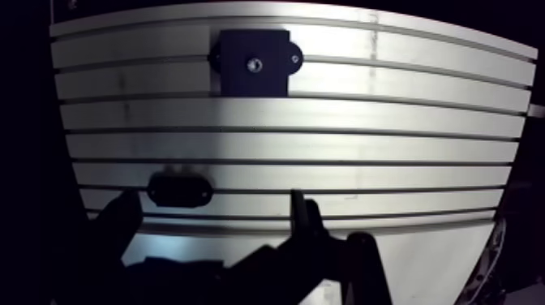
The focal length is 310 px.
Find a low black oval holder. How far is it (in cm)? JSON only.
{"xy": [179, 190], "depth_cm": 45.4}
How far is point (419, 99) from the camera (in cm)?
41.5
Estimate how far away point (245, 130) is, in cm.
43.3
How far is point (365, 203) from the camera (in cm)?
48.6
